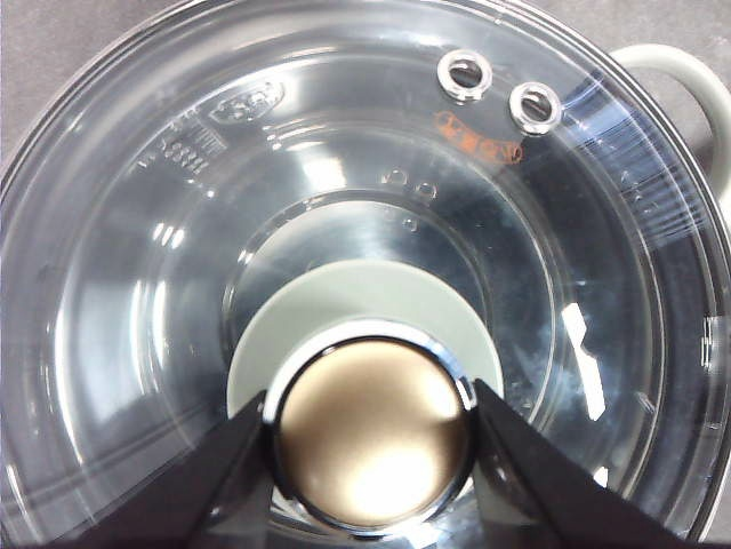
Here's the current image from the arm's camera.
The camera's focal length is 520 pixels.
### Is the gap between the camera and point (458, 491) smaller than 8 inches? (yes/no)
yes

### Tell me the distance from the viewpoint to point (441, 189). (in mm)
Around 246 millimeters.

